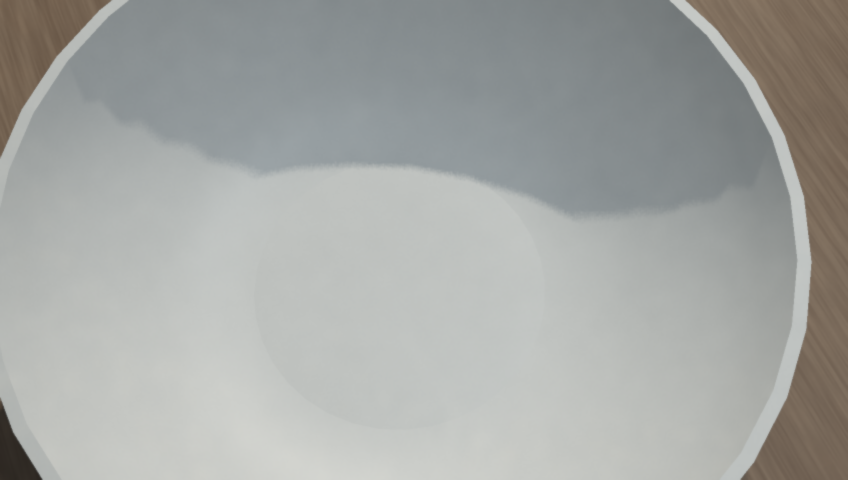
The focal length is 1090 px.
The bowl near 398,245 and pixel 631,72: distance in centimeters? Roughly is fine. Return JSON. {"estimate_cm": 7}
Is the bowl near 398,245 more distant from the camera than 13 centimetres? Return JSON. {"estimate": true}
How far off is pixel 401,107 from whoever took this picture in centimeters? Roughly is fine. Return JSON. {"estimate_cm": 30}
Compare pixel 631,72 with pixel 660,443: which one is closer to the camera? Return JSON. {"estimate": "pixel 660,443"}
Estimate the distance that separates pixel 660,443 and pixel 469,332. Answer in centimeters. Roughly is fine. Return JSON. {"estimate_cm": 6}
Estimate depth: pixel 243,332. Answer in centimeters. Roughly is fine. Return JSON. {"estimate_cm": 28}
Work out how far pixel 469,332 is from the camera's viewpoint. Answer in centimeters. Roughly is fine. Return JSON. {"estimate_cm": 28}
